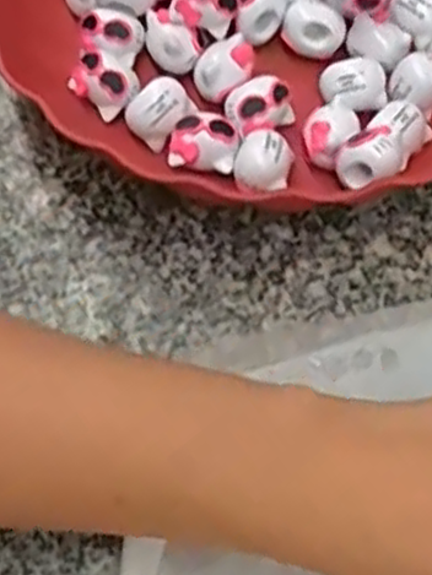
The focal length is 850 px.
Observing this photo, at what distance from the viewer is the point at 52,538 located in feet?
0.93

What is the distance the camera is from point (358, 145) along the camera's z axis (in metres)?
0.31

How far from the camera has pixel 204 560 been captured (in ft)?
0.91

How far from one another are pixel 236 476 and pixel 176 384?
0.108ft

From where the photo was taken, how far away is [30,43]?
350 mm

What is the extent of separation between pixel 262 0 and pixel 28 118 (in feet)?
0.35

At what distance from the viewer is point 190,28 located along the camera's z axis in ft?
1.13

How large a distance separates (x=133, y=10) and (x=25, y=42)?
46 mm

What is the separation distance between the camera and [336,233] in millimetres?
330

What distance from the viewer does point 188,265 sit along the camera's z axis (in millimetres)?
326

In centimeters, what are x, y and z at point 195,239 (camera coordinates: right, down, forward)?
(-0.8, -1.9, 33.0)

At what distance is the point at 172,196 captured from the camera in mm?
338

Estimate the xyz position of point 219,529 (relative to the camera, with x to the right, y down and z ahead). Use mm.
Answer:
(1, 63, 222)

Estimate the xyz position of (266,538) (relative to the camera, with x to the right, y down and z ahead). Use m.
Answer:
(0.013, 0.065, 0.219)

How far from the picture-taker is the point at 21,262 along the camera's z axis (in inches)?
12.90
